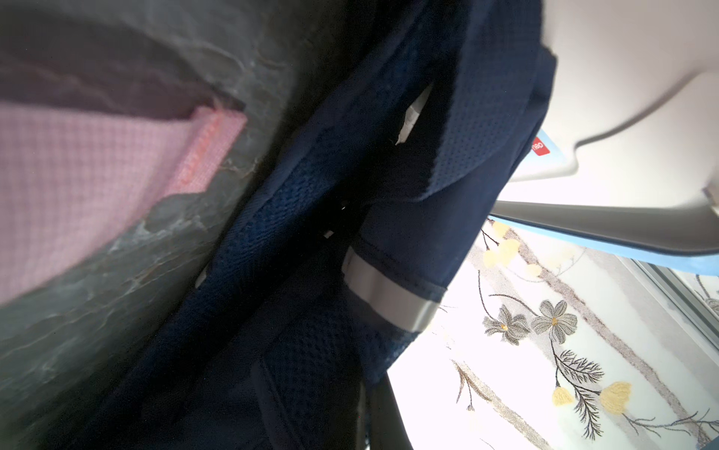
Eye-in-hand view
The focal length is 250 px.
Now determine: pixel column 649, row 271 or pixel column 70, row 291, which is farther from the camera?
Pixel column 649, row 271

Now determine: pixel column 277, row 199 or pixel column 154, row 210, which is farther from the camera?
Pixel column 277, row 199

Now determine: pixel column 425, row 384 or pixel column 649, row 157, which is farther from the camera?
Pixel column 425, row 384

Determine whether pixel column 576, row 228 is located at a distance greater than 40 centimeters from the camera.
No

Report the point-to-point distance between pixel column 425, row 384 and pixel column 649, row 157. (Unit: cm)
65.8 centimeters

Can you measure pixel column 70, row 291 to pixel column 154, row 210 (cm)?
2.9 centimeters

